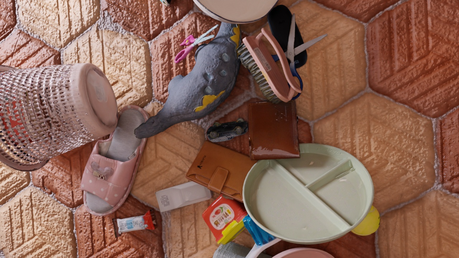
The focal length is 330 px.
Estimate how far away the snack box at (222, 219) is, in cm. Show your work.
Edge pixels: (213, 234), (243, 204)
Actual size parallel to the image plane: about 8.9 cm
Size in the image = sqrt((243 - 213)^2 + (234 - 204)^2) = 42 px
Distance from the camera = focal length * actual size / size in the image = 330 * 8.9 / 42 = 69.9 cm
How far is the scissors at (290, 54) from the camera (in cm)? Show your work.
Edge pixels: (294, 14), (260, 90)
Actual size parallel to the image plane: about 16.6 cm
Size in the image = sqrt((294 - 260)^2 + (90 - 14)^2) = 83 px
Distance from the camera = focal length * actual size / size in the image = 330 * 16.6 / 83 = 66.0 cm
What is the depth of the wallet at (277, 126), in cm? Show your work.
Edge pixels: (274, 103), (274, 159)
Actual size parallel to the image plane: about 11.3 cm
Size in the image = 159 - 103 = 56 px
Distance from the camera = focal length * actual size / size in the image = 330 * 11.3 / 56 = 66.6 cm
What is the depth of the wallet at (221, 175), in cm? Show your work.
Edge pixels: (186, 173), (242, 195)
Actual size parallel to the image plane: about 12.4 cm
Size in the image = sqrt((242 - 186)^2 + (195 - 173)^2) = 60 px
Distance from the camera = focal length * actual size / size in the image = 330 * 12.4 / 60 = 68.2 cm
